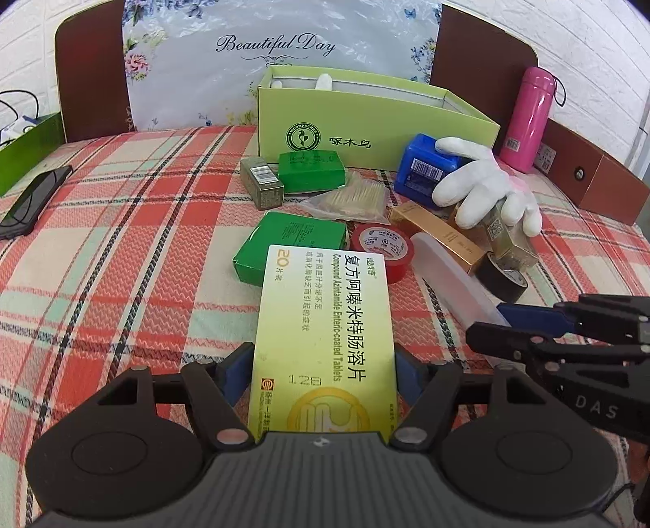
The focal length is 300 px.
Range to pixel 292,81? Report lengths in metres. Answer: About 0.37m.
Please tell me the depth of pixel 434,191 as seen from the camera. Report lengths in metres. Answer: About 0.25m.
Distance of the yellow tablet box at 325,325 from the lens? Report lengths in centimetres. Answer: About 14cm.
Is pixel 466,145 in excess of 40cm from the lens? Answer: No.
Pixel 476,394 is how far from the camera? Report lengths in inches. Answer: About 3in.
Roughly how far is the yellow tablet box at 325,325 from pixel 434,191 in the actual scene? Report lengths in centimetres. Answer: About 18cm.
